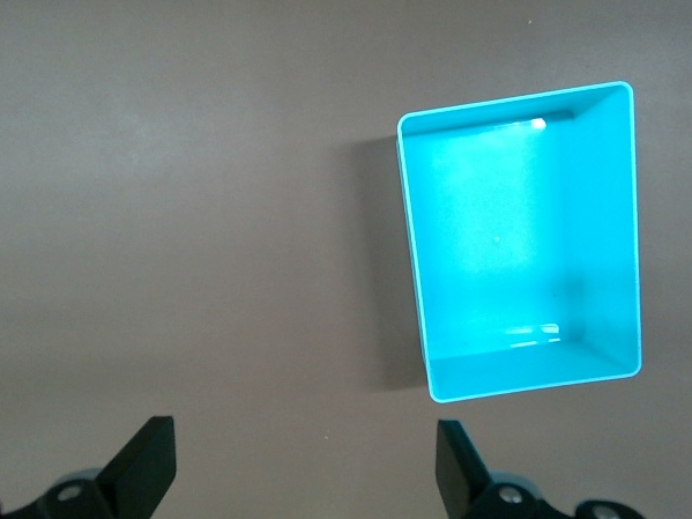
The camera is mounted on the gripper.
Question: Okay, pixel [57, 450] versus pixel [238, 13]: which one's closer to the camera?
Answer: Pixel [238, 13].

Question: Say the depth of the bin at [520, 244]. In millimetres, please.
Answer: Approx. 589 mm.

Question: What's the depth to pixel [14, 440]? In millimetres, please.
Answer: Approx. 632 mm.

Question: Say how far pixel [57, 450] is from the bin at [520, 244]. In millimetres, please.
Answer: Approx. 715 mm.

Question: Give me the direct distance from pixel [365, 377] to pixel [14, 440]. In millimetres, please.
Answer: Approx. 518 mm.

